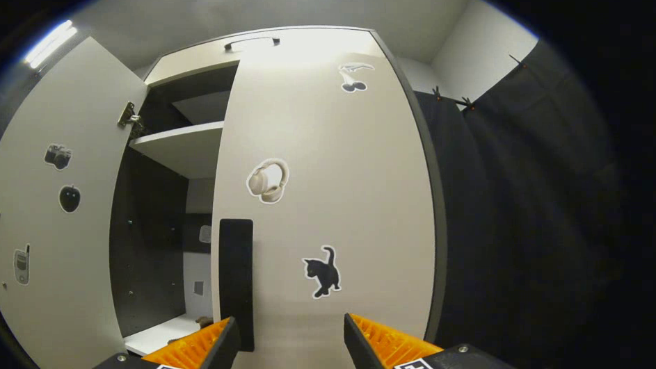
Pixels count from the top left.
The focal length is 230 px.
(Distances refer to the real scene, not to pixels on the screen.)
How far are the spot at pixel <120, 117> and the spot at pixel <411, 193> from each other? Round it.
=> About 47cm
How much distance separates the camera from the spot at pixel <352, 126>? Round it.
=> About 26cm
Estimate depth: the spot at pixel <411, 193>. Round it.
=> About 24cm
